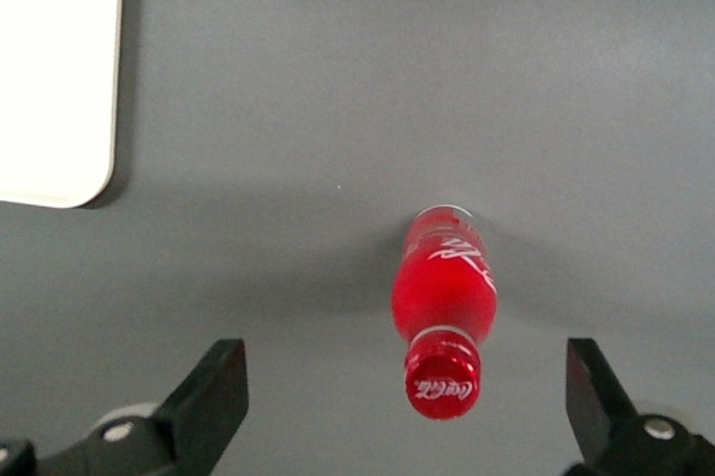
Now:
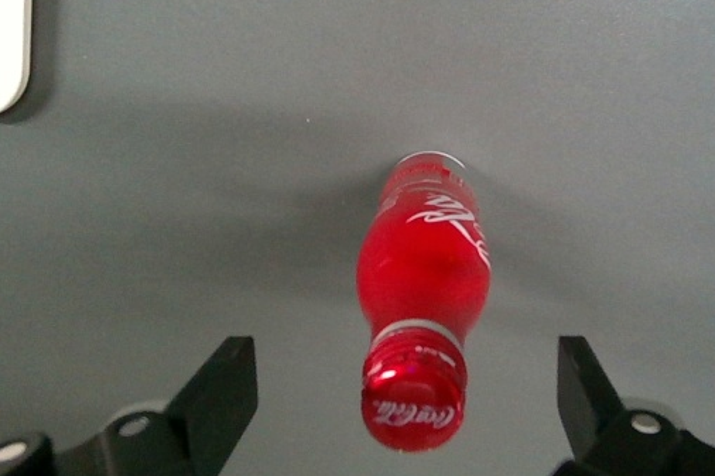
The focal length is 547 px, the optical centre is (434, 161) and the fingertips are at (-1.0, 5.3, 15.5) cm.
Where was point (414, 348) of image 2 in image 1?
[440, 343]
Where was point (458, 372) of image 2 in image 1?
[474, 359]
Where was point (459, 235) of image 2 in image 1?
[469, 266]
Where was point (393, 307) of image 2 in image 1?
[423, 318]
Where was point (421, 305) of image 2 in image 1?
[444, 316]
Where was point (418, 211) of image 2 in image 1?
[436, 250]
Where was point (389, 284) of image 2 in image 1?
[418, 303]
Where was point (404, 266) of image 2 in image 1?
[429, 290]
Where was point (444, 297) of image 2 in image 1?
[460, 310]
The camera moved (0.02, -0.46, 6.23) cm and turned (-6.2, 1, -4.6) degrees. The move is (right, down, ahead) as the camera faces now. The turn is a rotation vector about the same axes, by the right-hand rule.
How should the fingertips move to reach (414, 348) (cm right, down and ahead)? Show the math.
In image 1: (440, 343)
Lens distortion: small
Without the rotation = (440, 343) rotated by (6.2, -1, 4.6) degrees = (419, 279)
Parallax in y = 279 - 348 = -69 px
Pixels from centre = 279 - 161 = 118 px
Depth = (focal length × move down - pixels from centre × move ahead) / parallax = (547 × (-0.46) - 118 × 6.23) / (-69) = (-251.62 - 735.14) / (-69) = -986.76 / (-69) = 14.3 cm
Right of the camera = (x - centre x) × depth / focal length = (414 - 434) × 14.3 / 547 = -0.5 cm
Down from the camera = (y - centre y) × depth / focal length = (348 - 161) × 14.3 / 547 = 4.9 cm
From the fingertips = (right, down, depth) - fingertips = (-0.5, 4.9, 14.3) - (-1.0, 5.3, 15.5) = (0.5, -0.4, -1.2) cm
Would the fingertips close on that exact spot? yes
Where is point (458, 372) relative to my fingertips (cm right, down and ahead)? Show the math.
In image 1: (474, 359)
Lens distortion: small
Without the rotation = (474, 359) rotated by (6.2, -1, 4.6) degrees = (450, 296)
Parallax in y = 296 - 372 = -76 px
Pixels from centre = 296 - 161 = 135 px
Depth = (focal length × move down - pixels from centre × move ahead) / parallax = (547 × (-0.46) - 135 × 6.23) / (-76) = (-251.62 - 841.05) / (-76) = -1092.67 / (-76) = 14.4 cm
Right of the camera = (x - centre x) × depth / focal length = (458 - 434) × 14.4 / 547 = 0.6 cm
Down from the camera = (y - centre y) × depth / focal length = (372 - 161) × 14.4 / 547 = 5.6 cm
From the fingertips = (right, down, depth) - fingertips = (0.6, 5.6, 14.4) - (-1.0, 5.3, 15.5) = (1.6, 0.3, -1.1) cm
Would the fingertips close on that exact spot? yes
